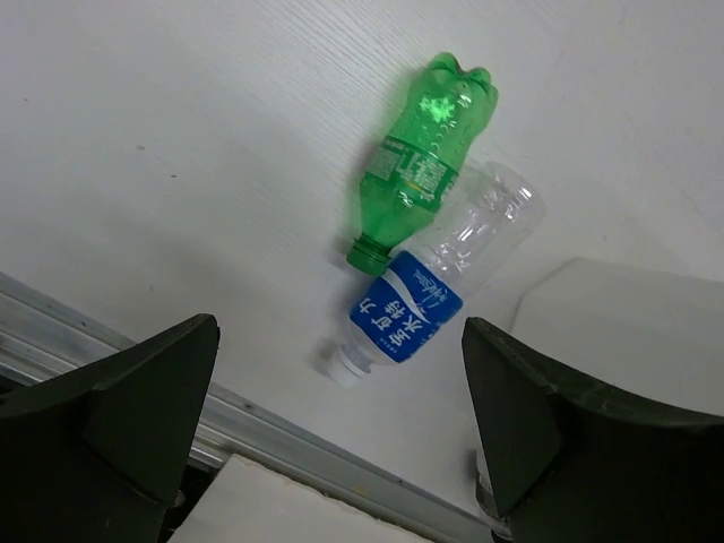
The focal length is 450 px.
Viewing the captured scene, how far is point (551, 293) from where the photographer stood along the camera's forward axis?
38.3cm

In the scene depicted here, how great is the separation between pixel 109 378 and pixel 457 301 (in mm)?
279

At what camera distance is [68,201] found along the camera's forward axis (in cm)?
31.9

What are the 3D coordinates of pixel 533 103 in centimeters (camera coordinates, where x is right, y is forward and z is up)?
(14.7, 36.0, 14.1)

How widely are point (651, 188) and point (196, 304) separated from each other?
0.416 m

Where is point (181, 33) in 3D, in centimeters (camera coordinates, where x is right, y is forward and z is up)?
(-11.8, 30.2, 16.6)

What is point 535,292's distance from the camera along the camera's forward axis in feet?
1.313

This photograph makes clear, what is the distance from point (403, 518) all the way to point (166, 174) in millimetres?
404

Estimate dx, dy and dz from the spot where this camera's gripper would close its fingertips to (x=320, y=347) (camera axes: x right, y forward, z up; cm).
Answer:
(-2.3, 23.9, -4.6)

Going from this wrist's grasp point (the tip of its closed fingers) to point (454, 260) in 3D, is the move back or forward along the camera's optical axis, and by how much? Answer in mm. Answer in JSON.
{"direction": "forward", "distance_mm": 181}

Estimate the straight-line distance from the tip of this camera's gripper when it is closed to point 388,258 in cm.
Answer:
19.1

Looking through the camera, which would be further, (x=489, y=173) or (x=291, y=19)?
(x=489, y=173)

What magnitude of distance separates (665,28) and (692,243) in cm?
19.9

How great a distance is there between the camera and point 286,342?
38.1 cm

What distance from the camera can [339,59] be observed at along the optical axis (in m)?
0.325

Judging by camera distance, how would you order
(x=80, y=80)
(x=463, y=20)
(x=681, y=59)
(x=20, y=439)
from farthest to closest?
(x=681, y=59) > (x=463, y=20) > (x=80, y=80) > (x=20, y=439)

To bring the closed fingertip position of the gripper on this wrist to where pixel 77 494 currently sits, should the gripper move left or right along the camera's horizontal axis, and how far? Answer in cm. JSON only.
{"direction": "left", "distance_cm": 4.3}

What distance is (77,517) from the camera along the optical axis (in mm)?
78

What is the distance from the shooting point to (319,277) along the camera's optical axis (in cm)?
37.0

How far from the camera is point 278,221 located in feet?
1.153

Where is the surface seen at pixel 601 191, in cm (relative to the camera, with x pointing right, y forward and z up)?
(22.2, 39.5, 7.5)

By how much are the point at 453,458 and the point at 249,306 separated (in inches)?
10.26

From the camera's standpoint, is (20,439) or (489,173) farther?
(489,173)

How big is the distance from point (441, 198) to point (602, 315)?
0.482ft

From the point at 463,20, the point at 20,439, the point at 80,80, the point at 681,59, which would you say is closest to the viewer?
the point at 20,439

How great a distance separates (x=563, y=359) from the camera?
0.340m

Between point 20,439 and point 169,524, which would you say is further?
point 169,524
